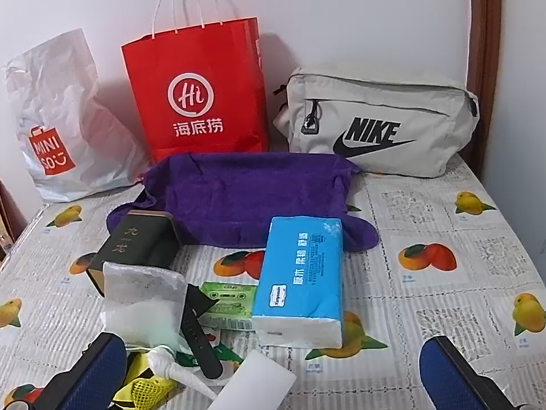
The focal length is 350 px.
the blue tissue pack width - 3.4 in
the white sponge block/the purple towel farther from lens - the purple towel
